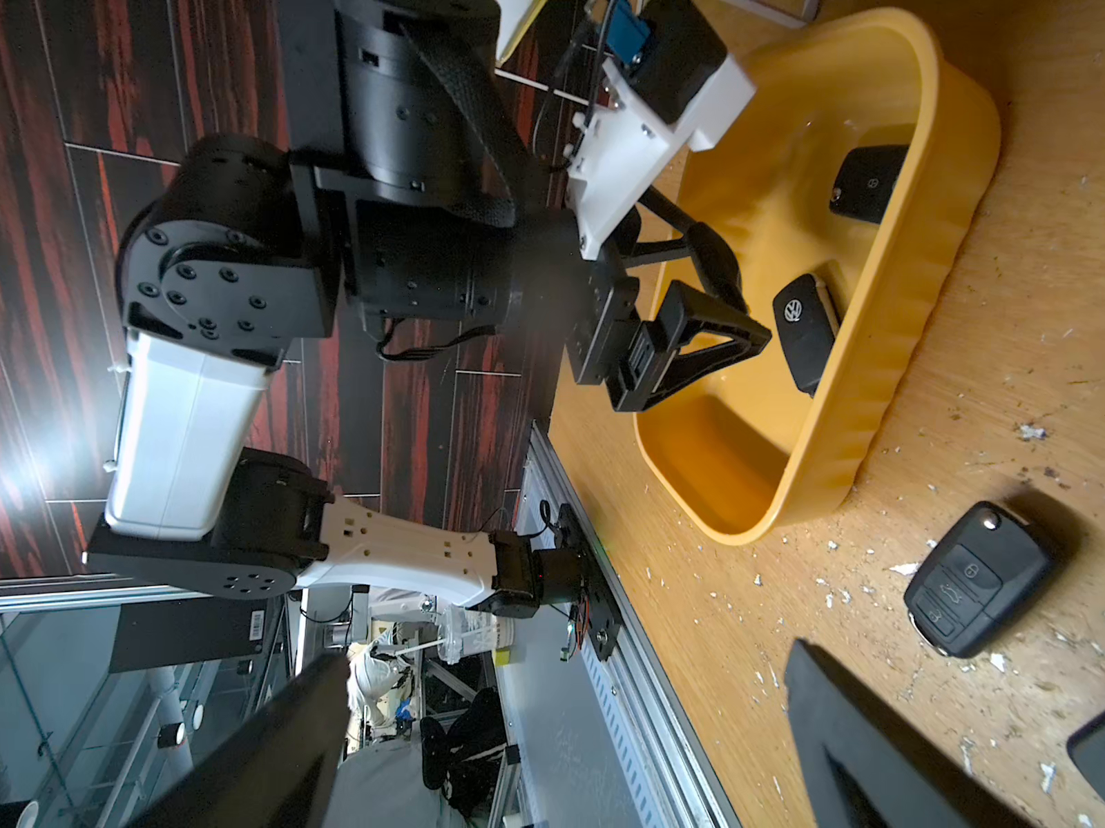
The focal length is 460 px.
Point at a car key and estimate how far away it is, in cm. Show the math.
Location: (988, 564)
Edges: (928, 642), (1023, 522)
Apparent size = √((1023 - 928)² + (642 - 522)²) = 153 px
True size ≈ 6.4 cm
Distance = focal length · true size / apparent size = 460 · 6.4 / 153 = 19.2 cm
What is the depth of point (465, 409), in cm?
80.5
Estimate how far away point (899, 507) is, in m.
0.24
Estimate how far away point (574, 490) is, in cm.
65.3
